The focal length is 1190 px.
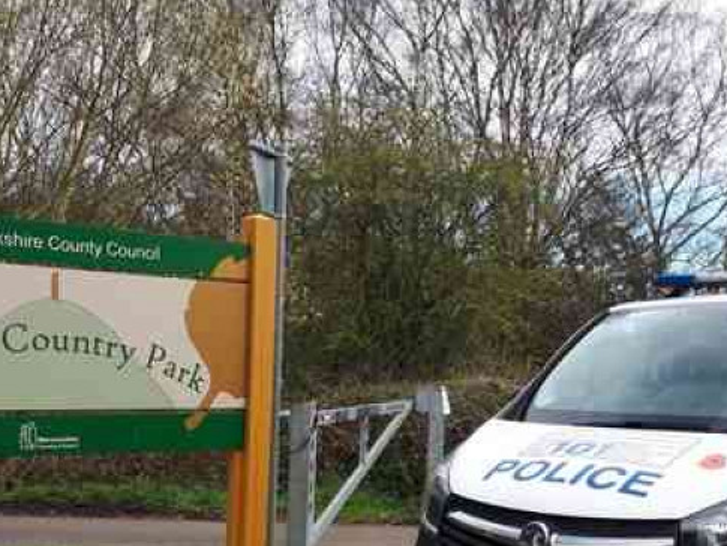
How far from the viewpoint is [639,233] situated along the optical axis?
1074 inches

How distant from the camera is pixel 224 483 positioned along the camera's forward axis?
13.9 meters

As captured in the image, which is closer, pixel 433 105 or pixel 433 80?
pixel 433 105

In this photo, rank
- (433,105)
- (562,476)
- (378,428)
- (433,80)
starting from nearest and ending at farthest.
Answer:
(562,476) < (378,428) < (433,105) < (433,80)

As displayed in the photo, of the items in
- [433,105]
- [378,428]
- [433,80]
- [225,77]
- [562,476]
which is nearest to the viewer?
[562,476]

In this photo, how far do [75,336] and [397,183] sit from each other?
10.1m

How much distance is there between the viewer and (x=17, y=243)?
612 centimetres

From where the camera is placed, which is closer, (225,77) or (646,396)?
(646,396)

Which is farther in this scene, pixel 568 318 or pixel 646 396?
pixel 568 318

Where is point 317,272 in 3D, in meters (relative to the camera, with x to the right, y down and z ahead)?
(-0.63, 0.00, 16.52)

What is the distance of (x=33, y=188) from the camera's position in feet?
52.2

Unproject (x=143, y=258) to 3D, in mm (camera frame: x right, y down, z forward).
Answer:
(-1203, -72, 6633)

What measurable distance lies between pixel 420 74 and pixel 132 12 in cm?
981

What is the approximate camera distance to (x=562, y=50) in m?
25.8

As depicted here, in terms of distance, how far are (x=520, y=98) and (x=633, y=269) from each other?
14.5 ft

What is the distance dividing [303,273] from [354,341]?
1.25 metres

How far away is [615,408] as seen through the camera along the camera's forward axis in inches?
205

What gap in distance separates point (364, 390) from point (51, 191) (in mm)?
4872

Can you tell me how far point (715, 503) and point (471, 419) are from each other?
32.6 feet

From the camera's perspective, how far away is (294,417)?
27.9ft

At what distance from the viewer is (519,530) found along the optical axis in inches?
173

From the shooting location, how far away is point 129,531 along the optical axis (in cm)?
1123

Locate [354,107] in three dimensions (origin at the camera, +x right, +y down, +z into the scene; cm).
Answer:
(-12, -242, 1788)
